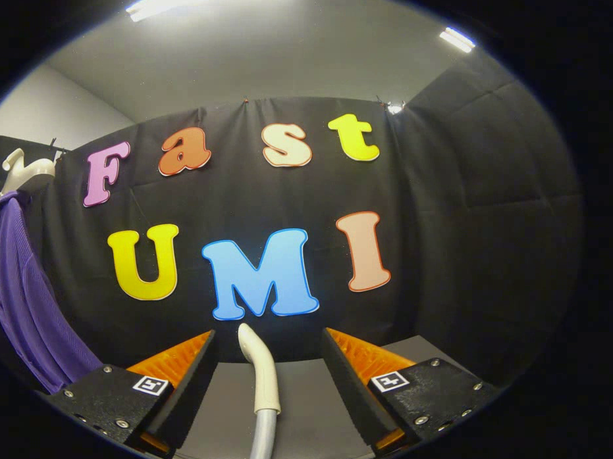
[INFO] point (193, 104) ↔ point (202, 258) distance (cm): 266.0
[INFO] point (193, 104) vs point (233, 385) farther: point (193, 104)
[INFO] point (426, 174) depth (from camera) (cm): 66.8
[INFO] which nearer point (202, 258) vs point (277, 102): point (202, 258)
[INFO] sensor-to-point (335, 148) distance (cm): 77.6
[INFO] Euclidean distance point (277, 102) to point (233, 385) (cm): 111.8
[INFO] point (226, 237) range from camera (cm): 65.9
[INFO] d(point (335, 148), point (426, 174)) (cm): 35.9
